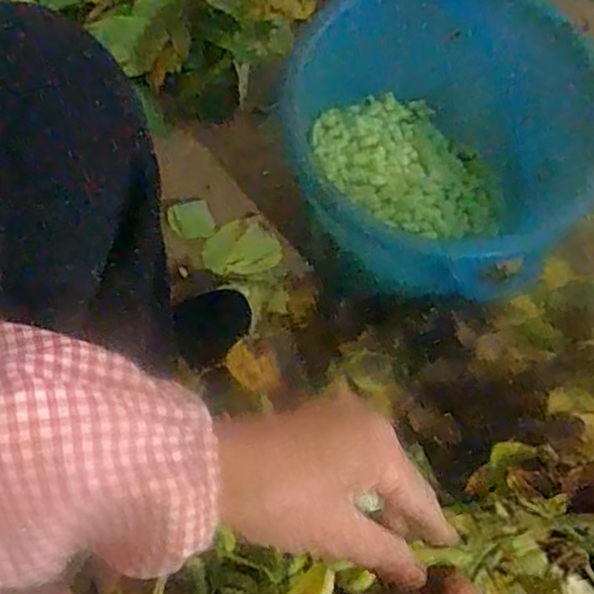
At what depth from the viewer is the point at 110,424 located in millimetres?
221

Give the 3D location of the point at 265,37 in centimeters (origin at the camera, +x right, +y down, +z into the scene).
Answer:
(-3.6, -28.7, 76.9)

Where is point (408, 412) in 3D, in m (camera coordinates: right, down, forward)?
(0.099, 0.103, 0.595)

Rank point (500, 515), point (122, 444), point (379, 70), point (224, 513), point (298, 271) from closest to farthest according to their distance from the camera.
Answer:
point (122, 444) → point (224, 513) → point (500, 515) → point (379, 70) → point (298, 271)

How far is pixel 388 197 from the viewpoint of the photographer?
23.40 inches

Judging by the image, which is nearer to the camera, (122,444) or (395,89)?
(122,444)

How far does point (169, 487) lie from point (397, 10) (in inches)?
19.53

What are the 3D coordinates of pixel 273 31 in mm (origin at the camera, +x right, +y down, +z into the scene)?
(-28, -294, 773)

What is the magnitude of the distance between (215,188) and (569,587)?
516mm

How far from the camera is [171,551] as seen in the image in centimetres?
23.2

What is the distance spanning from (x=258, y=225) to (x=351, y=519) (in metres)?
0.49

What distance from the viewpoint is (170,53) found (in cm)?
76.8

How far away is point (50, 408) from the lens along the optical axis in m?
0.21

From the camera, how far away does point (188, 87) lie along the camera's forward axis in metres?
0.78

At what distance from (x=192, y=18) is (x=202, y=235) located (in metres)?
0.24

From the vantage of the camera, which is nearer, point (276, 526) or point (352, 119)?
point (276, 526)

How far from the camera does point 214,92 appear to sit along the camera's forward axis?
76.6 centimetres

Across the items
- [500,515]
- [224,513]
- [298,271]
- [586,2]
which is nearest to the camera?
[224,513]

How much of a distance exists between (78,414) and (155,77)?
645 millimetres

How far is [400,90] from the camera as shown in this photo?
0.67 meters

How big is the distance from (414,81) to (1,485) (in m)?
0.56

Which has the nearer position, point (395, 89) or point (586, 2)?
point (395, 89)

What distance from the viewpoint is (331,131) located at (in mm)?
629
